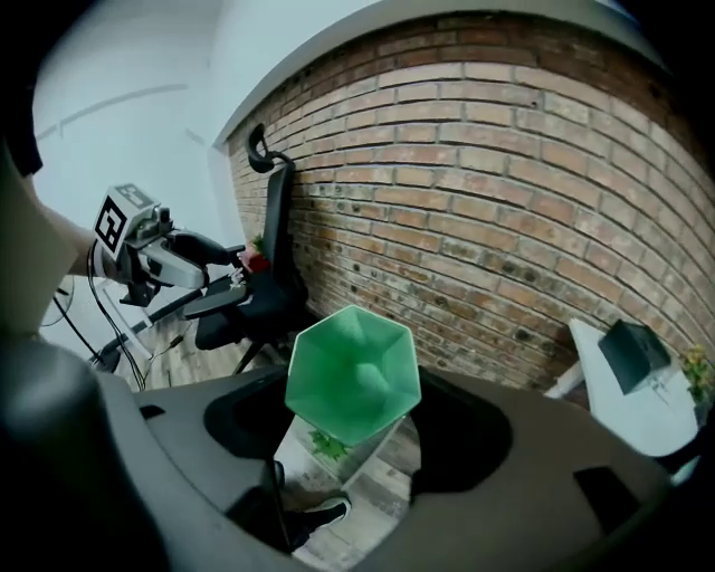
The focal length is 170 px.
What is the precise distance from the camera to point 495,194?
1.011 feet

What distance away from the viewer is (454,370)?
61.0 cm

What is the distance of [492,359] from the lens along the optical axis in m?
0.48

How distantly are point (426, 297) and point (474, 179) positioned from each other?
387 mm

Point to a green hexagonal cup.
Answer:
(353,378)

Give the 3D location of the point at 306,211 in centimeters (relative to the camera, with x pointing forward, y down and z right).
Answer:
(76.2, -34.8, -24.3)

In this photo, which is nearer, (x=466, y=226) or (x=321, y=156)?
(x=466, y=226)

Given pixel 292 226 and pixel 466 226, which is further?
pixel 292 226

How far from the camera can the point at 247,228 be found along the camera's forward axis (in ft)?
4.53

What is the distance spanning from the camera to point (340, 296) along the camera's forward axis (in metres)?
0.88

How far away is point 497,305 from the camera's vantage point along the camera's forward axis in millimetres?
409

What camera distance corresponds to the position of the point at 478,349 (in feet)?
1.64

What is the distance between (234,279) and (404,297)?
0.89 m

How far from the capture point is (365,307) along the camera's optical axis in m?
0.79

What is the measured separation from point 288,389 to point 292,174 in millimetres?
623

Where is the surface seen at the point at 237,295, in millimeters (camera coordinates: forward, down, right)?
(510, 41, -411)

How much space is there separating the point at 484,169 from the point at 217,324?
105.7 centimetres

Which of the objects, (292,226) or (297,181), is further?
(292,226)
